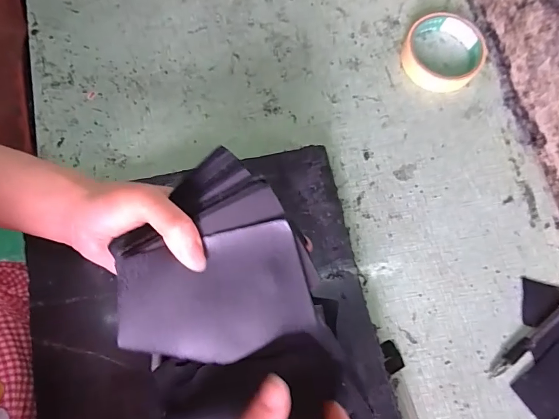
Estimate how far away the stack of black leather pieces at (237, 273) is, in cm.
24.0
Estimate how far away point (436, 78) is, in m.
0.43
